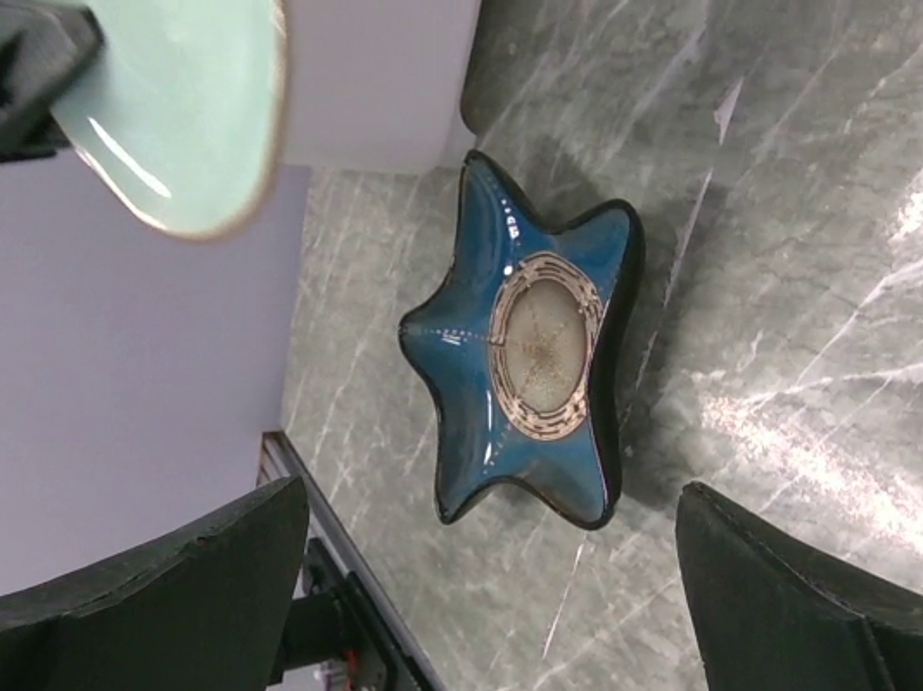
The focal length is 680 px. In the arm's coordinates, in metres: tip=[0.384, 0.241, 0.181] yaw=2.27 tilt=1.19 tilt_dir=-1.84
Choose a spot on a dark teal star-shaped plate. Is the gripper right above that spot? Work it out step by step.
Dark teal star-shaped plate: at (515, 341)
Spot straight below the gripper: (876, 460)
Offset right in the picture ≈ -0.207 m
Offset up in the picture ≈ 0.058 m
Picture right, in the arm's axes = (cos(yaw), sin(yaw)) = (cos(2.27), sin(2.27)) = (-0.644, 0.765)
Picture up, in the arm's axes = (-sin(yaw), cos(yaw)) = (-0.765, -0.644)
Move = offset right × picture right + offset up × picture up = -0.207 × (-0.644, 0.765) + 0.058 × (-0.765, -0.644) = (0.089, -0.196) m
New position = tip + move = (0.384, 0.241) + (0.089, -0.196) = (0.473, 0.045) m
Length of the move = √(0.089² + (-0.196)²) = 0.215 m
Lined up (within 0.02 m)? 0.215 ≥ 0.02, so no
